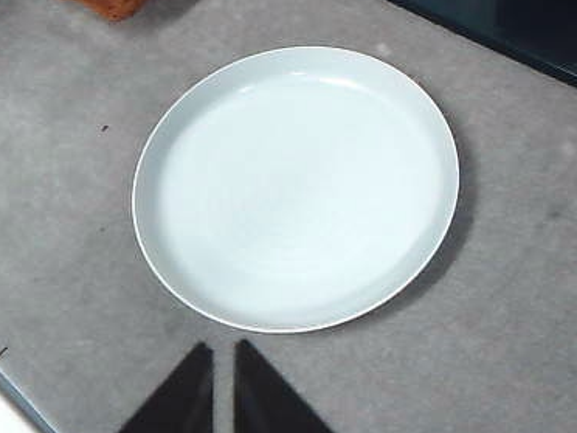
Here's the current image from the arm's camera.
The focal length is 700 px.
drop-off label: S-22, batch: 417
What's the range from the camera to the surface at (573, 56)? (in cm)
41.6 centimeters

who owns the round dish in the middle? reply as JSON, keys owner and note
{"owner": null, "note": "can't tell who owns it from a photo"}

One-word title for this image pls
Plate

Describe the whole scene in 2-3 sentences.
A round, pale white plate with a low rim sits empty on a mottled grey surface. Dark gripper fingers come in from the bottom edge, with part of an orange-brown object at the top left and a dark object at the top right. A light strip with a dark edge crosses the bottom left corner.

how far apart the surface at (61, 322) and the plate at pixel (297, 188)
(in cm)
15.8 centimeters

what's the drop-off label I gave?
The drop-off label is S-22.

